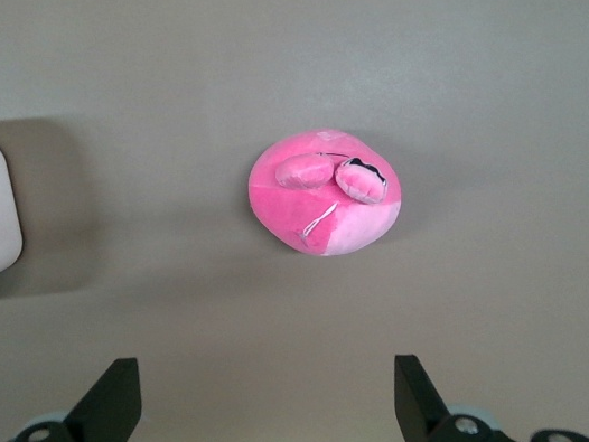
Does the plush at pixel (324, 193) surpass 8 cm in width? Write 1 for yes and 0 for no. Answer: 1
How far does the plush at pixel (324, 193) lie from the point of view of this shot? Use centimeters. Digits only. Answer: 46.6
